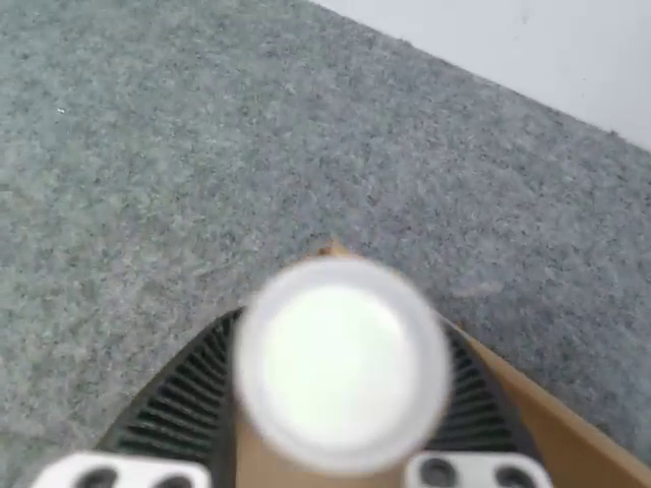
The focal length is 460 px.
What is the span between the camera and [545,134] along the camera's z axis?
10.51 inches

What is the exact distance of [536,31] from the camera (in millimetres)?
240

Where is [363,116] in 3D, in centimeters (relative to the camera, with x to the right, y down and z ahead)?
(1.7, -7.5, 26.8)

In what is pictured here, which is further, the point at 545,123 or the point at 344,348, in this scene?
the point at 545,123

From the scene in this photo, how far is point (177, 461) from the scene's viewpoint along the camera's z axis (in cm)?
8.0

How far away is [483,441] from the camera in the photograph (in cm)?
8.4

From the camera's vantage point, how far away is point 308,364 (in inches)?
3.42

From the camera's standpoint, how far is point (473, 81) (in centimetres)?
28.5

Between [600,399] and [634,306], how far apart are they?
0.052 metres

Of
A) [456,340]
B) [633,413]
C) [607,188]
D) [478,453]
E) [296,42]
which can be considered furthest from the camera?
[296,42]

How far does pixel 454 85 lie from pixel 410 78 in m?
0.027

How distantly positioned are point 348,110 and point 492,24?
0.090 m

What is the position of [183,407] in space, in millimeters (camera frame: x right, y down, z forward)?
(-30, 32, 91)

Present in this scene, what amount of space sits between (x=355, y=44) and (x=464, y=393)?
0.252 m

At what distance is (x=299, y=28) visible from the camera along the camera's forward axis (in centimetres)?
29.5

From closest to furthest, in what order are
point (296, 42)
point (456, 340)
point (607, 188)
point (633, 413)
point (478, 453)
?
point (478, 453) < point (456, 340) < point (633, 413) < point (607, 188) < point (296, 42)

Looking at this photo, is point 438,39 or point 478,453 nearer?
point 478,453

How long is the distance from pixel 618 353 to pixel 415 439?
0.175m

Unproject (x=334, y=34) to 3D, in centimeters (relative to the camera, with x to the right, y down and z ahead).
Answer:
(-0.1, -13.5, 29.4)

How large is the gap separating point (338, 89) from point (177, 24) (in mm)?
114

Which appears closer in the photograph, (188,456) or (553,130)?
(188,456)

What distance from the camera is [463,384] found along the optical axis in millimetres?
96

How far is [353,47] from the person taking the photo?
0.290 m
